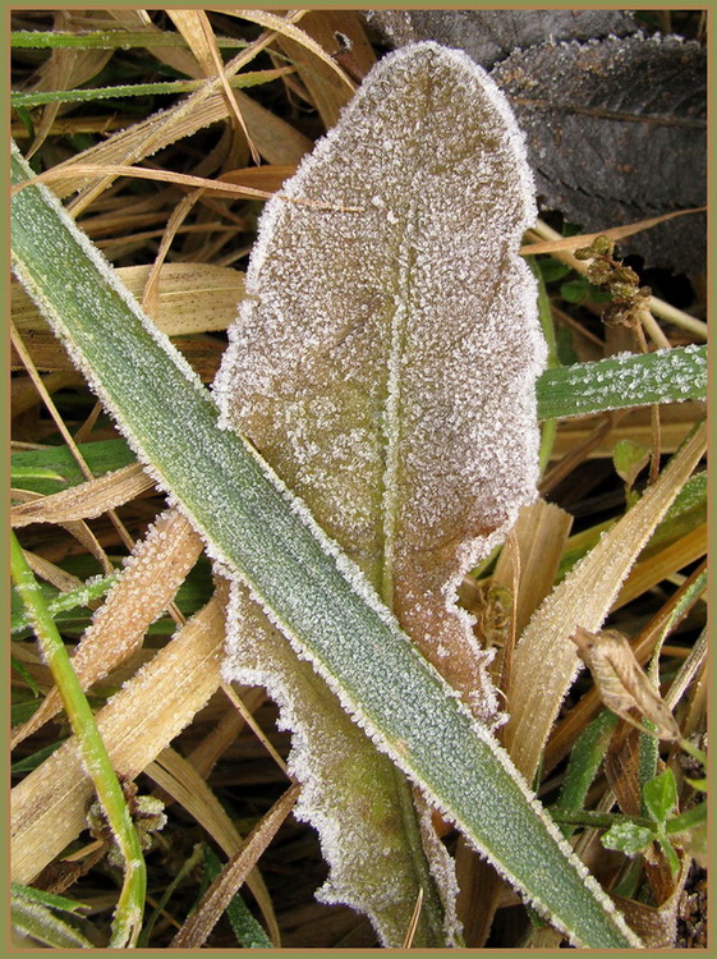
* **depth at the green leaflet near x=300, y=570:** 137 mm
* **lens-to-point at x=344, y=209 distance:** 134 mm
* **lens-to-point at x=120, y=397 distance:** 137 mm
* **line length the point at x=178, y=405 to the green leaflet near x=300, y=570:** 25 mm
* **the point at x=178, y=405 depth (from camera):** 138 mm
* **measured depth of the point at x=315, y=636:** 136 mm
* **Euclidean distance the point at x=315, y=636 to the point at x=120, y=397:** 38 mm
